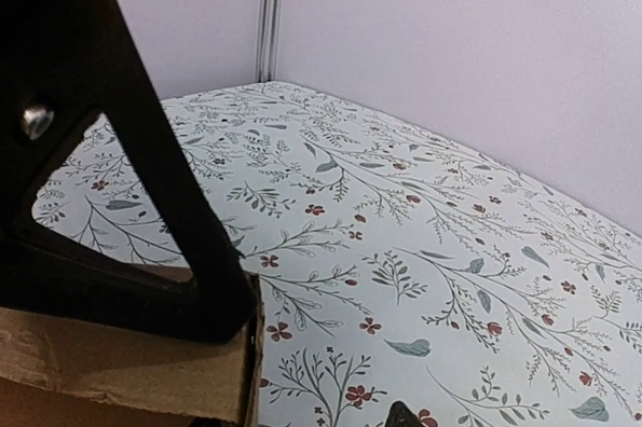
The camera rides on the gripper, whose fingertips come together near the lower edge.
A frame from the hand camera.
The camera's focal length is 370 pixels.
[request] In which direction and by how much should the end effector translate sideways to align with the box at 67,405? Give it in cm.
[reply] left by 11.4
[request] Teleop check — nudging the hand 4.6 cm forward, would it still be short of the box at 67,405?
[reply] Nope
